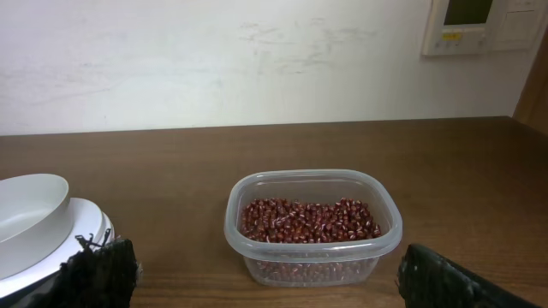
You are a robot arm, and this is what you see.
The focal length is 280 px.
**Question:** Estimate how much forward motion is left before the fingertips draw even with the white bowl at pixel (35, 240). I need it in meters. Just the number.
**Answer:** 0.118

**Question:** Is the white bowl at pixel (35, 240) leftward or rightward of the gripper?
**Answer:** left

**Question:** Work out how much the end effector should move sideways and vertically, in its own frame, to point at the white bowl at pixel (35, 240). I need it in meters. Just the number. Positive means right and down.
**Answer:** [-0.211, 0.102]

